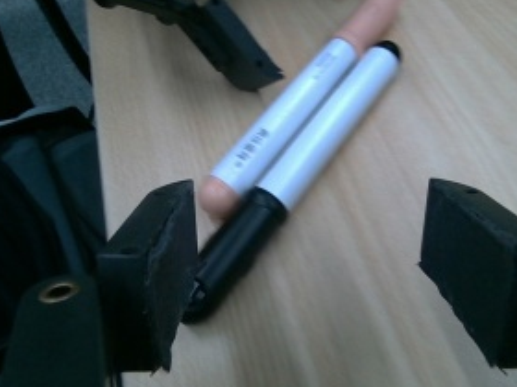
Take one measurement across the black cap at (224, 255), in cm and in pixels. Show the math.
Real size ~ 1.5 cm
Edge pixels: (207, 242), (245, 272)
Size in the image = sqrt((245 - 207)**2 + (272 - 242)**2) = 48 px
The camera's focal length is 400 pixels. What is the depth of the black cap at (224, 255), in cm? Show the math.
Distance = focal length * real size / size in the image = 400 * 1.5 / 48 = 12.5 cm
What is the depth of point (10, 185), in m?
0.214
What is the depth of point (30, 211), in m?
0.208
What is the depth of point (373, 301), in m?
0.128
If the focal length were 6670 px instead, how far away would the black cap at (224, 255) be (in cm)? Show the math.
Distance = focal length * real size / size in the image = 6670 * 1.5 / 48 = 208.4 cm
